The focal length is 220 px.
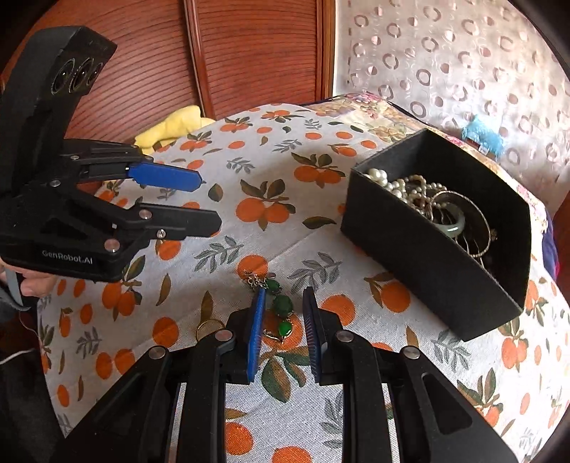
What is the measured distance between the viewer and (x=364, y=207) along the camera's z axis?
0.12 meters

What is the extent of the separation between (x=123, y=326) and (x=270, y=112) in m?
0.34

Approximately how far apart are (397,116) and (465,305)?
4.188 ft

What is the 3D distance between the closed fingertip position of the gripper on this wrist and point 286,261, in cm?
2.9

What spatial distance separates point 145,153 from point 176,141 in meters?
0.28

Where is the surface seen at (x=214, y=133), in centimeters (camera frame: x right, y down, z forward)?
(-9.9, -15.3, 27.9)

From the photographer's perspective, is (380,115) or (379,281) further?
(380,115)

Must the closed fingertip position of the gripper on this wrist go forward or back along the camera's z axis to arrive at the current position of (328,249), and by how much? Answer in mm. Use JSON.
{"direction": "forward", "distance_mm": 22}

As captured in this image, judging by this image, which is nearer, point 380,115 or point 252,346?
point 252,346

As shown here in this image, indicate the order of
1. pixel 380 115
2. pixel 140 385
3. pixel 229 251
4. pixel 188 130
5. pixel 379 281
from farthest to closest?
pixel 380 115 → pixel 188 130 → pixel 229 251 → pixel 379 281 → pixel 140 385

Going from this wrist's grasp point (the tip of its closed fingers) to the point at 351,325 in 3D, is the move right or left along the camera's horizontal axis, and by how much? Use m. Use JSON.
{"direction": "right", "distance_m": 0.039}

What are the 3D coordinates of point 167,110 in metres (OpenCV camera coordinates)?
(-0.431, -0.482, 0.625)

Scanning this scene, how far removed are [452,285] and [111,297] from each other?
9.36 inches

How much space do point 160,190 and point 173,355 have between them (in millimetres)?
196

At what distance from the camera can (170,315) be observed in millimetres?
128

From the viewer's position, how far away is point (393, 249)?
0.12 meters

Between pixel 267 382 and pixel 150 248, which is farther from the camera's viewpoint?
pixel 150 248

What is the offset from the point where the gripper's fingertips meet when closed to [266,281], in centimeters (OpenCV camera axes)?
(-1.2, -1.0, 1.0)

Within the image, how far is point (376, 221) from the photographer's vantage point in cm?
12.1

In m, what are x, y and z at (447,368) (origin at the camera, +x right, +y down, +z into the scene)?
(0.104, 0.081, 0.091)

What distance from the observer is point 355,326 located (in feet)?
0.39

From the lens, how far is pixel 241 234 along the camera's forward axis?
16.4cm

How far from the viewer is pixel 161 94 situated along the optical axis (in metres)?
0.57

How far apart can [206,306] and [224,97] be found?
883 mm

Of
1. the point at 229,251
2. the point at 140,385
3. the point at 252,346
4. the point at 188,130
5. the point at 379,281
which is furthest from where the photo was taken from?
the point at 188,130

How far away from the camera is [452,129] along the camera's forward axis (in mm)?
1251

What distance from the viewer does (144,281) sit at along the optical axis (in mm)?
143
